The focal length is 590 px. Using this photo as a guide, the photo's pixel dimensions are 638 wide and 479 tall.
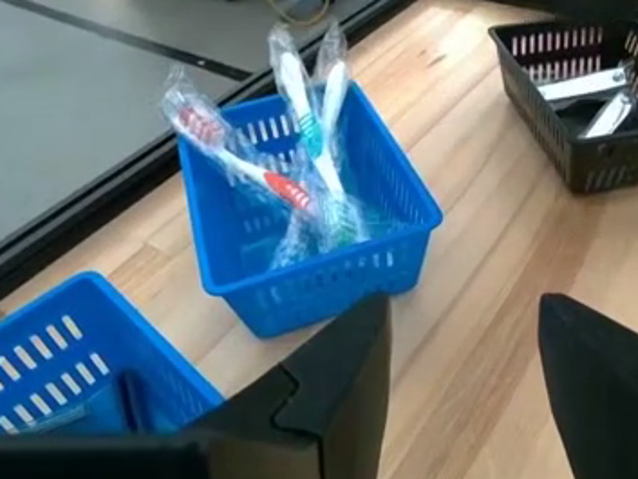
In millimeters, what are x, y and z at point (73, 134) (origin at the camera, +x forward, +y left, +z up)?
(2269, 872, 382)

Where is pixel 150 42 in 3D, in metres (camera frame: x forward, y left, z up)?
(2.764, 0.742, 0.892)

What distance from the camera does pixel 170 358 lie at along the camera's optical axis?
240 millimetres

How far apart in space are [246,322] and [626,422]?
0.239 meters

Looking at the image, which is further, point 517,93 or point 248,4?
point 248,4

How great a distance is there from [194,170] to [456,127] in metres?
0.197

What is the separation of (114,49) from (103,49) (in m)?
0.052

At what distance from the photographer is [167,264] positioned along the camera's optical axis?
0.364 meters

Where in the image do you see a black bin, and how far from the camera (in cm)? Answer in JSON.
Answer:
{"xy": [609, 107], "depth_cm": 38.1}

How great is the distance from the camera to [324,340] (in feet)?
0.281

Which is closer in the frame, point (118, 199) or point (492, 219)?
point (492, 219)

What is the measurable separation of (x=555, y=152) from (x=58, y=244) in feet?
1.025

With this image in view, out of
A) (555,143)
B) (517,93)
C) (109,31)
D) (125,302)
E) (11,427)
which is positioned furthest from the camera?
(109,31)

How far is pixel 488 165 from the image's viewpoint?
384mm

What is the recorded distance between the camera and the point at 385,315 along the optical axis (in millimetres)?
98

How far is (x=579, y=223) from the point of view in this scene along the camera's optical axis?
0.331m

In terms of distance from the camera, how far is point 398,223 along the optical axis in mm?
317

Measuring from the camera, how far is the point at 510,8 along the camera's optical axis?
0.552 metres
